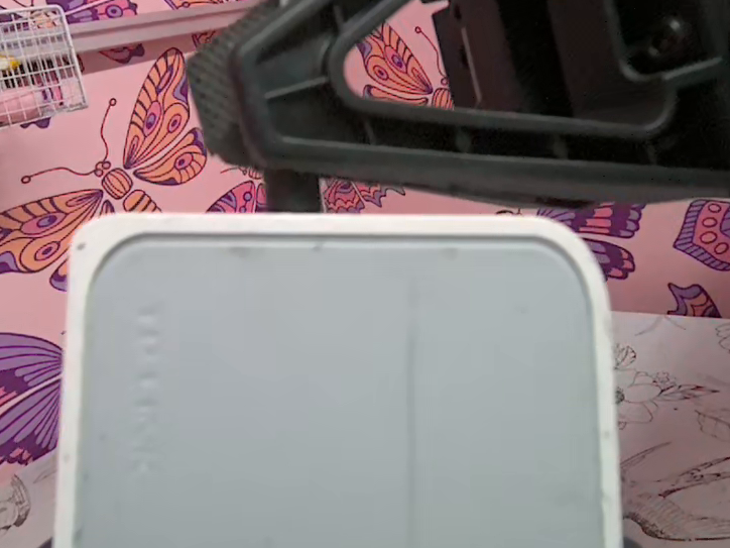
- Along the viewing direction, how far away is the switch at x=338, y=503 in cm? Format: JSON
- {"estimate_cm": 7.5}
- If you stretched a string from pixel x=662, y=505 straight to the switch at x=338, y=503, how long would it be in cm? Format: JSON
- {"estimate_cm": 48.2}
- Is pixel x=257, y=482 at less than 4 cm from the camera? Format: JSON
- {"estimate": false}
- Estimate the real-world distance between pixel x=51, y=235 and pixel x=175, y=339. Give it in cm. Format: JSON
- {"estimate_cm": 74.2}
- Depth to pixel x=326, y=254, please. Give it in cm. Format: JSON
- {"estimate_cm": 7.5}
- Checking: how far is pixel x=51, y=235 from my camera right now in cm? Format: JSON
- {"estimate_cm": 73.7}
